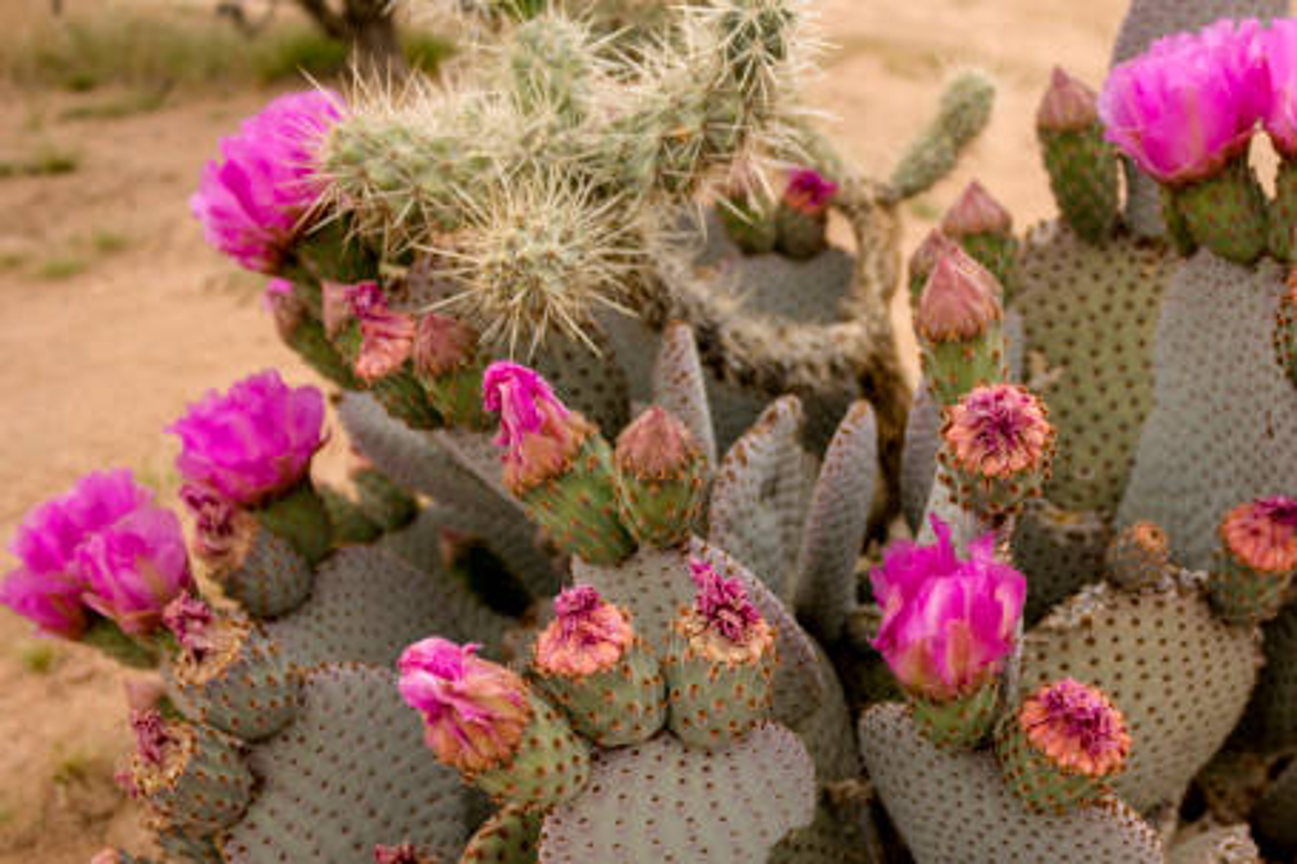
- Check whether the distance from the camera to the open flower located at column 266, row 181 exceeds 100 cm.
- no
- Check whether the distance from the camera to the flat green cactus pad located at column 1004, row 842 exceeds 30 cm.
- yes
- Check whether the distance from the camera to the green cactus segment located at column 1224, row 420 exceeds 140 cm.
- no
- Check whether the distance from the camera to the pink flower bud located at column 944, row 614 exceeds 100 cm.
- no
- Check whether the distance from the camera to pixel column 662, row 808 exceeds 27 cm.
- yes
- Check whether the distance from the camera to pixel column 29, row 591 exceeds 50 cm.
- yes
